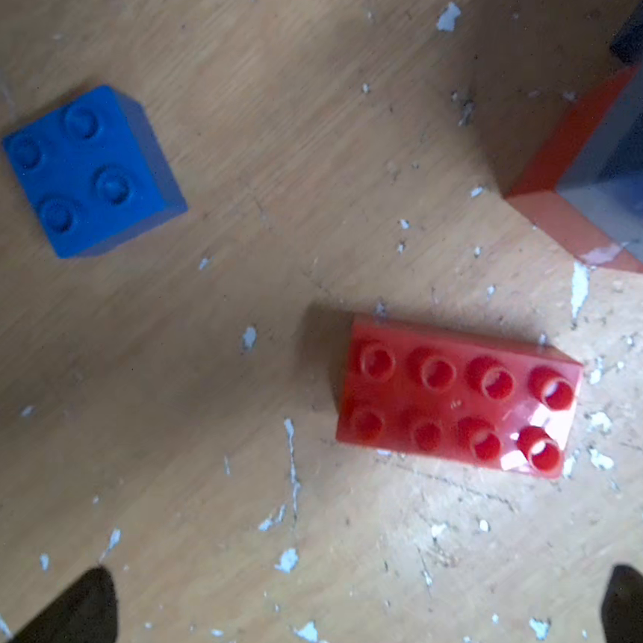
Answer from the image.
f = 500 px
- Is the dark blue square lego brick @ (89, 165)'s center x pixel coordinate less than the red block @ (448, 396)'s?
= yes
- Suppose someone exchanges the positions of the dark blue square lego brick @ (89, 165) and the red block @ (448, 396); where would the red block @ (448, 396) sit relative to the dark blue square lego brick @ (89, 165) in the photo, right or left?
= left
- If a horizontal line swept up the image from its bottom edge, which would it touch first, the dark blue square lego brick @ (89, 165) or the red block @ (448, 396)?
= the red block
